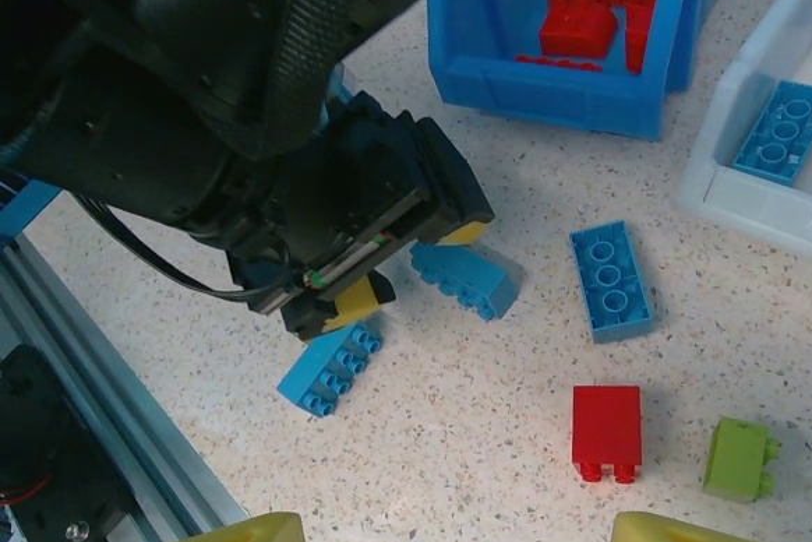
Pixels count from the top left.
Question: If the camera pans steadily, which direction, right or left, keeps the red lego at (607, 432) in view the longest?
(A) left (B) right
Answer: B

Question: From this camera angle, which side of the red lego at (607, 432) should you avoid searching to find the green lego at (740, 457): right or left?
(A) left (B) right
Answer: A

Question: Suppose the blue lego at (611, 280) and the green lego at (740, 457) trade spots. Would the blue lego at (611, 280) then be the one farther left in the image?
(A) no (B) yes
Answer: A

